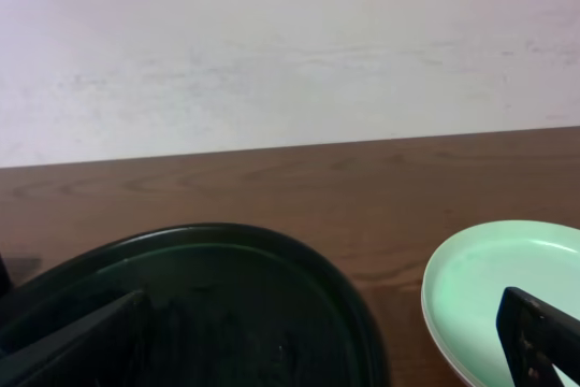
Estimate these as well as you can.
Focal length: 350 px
Operator: Tell me how far the end effector's fingertips are from the green-tinted plate seen at (569, 267).
Robot: Around 0.307m, I'd say.
